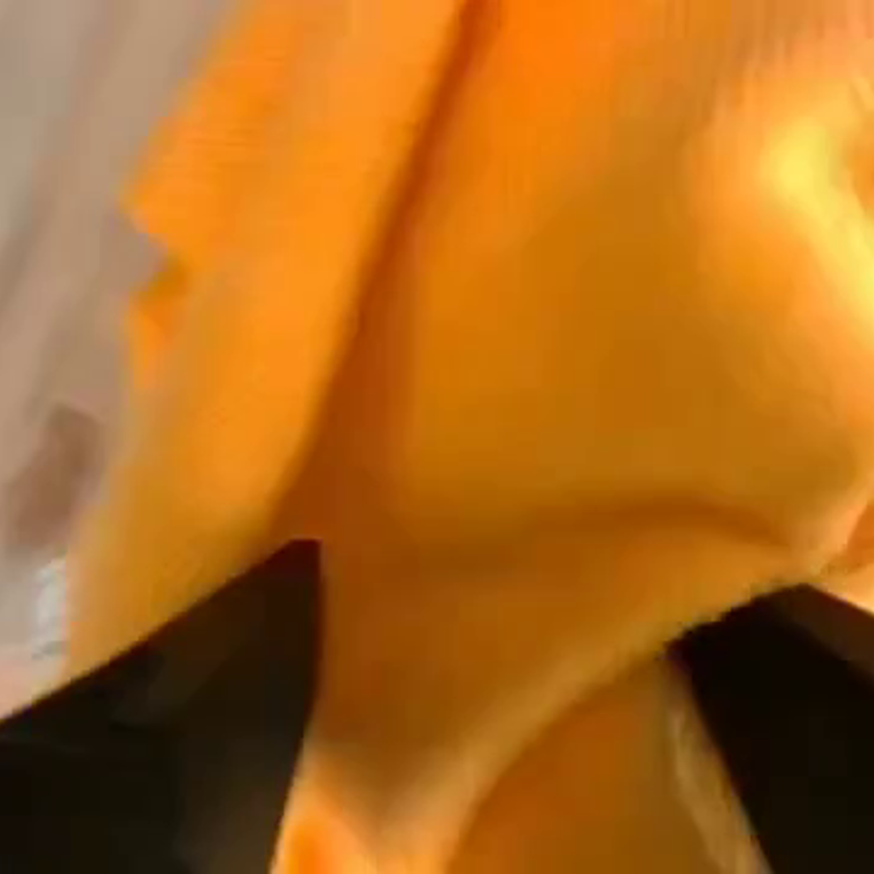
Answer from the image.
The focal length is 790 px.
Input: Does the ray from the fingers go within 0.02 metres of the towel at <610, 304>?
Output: no
